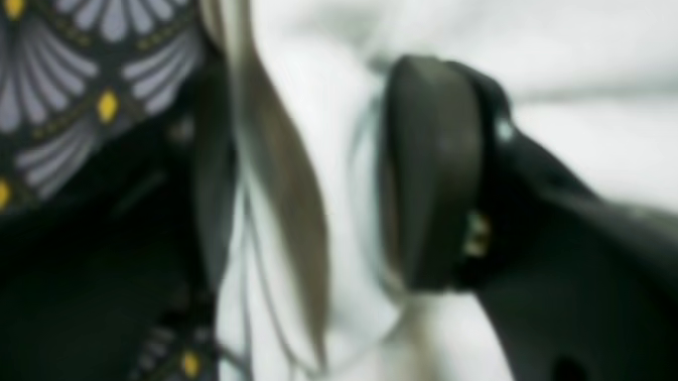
Q: How far into the scene is the spot at column 546, row 30, counting from the camera? Use a full sentence.
A: Looking through the camera, the spot at column 546, row 30 is about 11.6 centimetres away.
Q: What distance separates the spot at column 364, row 123 from the camera? Use a full sentence.
A: Looking through the camera, the spot at column 364, row 123 is about 10.8 centimetres away.
Q: how far is it the spot at column 427, row 219 to the spot at column 340, row 81
Use a full sentence.
A: The segment joining the spot at column 427, row 219 and the spot at column 340, row 81 has a length of 3.4 centimetres.
Q: From this vantage point, how far off is the spot at column 509, row 174? Use a full sentence.
A: The spot at column 509, row 174 has a depth from the camera of 8.4 centimetres.
Q: I'd like the distance from the camera to the spot at column 340, row 81. Use a full sentence.
A: Seen from the camera, the spot at column 340, row 81 lies at a depth of 10.6 centimetres.
